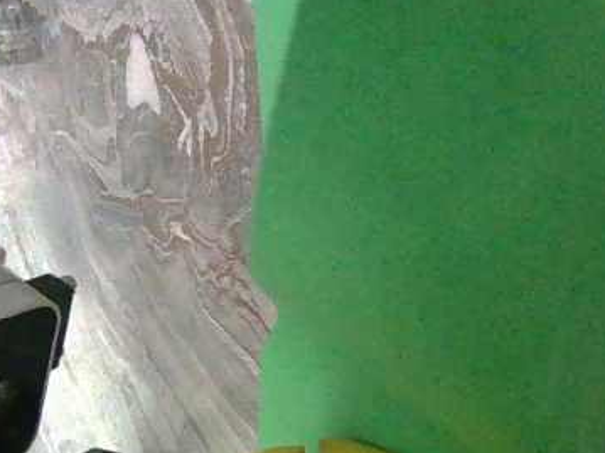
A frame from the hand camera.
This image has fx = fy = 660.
the green sheet near x=508, y=140 observed depth: 6.0 centimeters
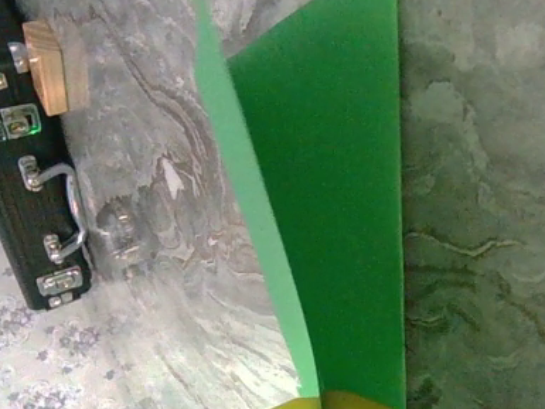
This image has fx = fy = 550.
the block near x=53, y=65 observed depth: 36.7 centimeters
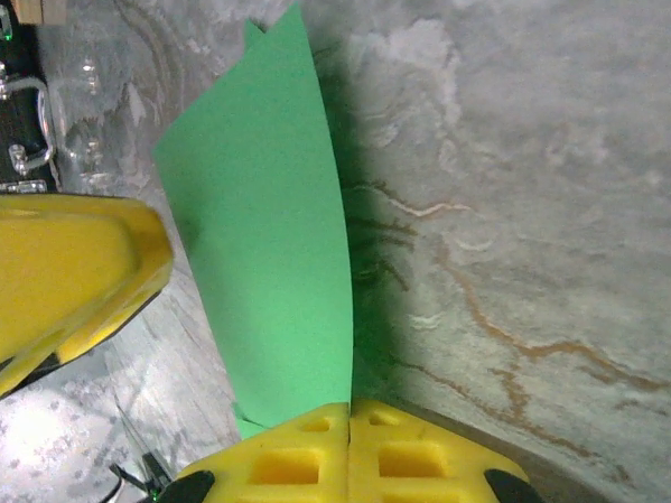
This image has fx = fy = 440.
the paper near x=270, y=234 observed depth: 11.2 centimeters
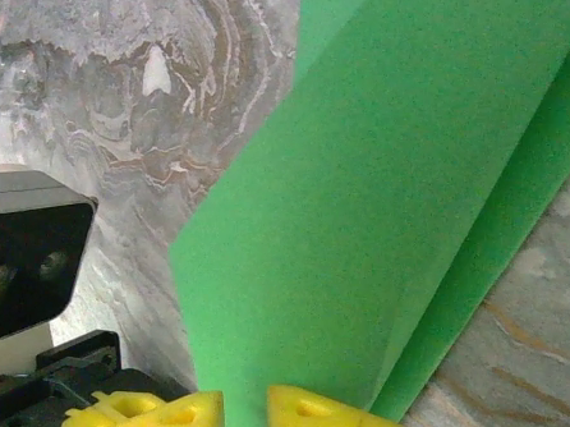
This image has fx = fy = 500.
point x=336, y=79 observed depth: 11.3 centimeters
